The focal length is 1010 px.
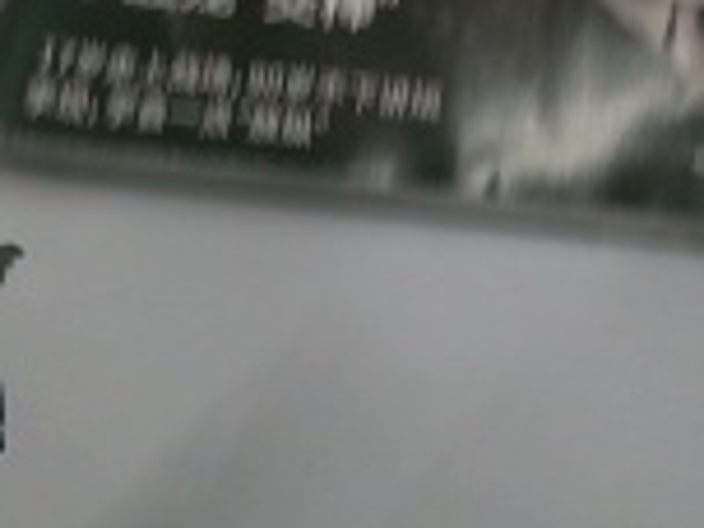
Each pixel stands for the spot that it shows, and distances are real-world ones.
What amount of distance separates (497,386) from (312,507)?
0.094 feet

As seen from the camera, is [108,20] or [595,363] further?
[108,20]

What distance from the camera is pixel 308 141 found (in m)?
0.145

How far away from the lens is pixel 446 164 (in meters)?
0.143

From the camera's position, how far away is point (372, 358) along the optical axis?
0.136 meters

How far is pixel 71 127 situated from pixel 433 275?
56 millimetres

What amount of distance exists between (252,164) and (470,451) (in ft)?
0.165

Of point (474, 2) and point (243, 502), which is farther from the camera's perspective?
point (474, 2)

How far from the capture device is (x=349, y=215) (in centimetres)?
14.4

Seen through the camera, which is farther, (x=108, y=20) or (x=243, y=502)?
(x=108, y=20)

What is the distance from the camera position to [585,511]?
0.126 m

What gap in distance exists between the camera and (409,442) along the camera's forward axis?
13.1cm

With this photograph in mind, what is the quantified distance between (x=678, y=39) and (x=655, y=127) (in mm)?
17

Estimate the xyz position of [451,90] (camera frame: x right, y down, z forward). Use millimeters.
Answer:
(15, -26, 148)

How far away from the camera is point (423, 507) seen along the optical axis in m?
0.127

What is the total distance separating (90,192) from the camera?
148mm

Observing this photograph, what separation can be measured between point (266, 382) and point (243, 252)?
19 millimetres

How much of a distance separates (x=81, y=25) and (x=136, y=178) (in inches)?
1.00

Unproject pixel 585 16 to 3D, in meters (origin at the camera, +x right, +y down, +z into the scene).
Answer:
(0.036, -0.038, 0.153)

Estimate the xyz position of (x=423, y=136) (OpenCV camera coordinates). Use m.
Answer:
(0.011, -0.018, 0.145)

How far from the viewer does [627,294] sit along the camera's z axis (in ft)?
0.450
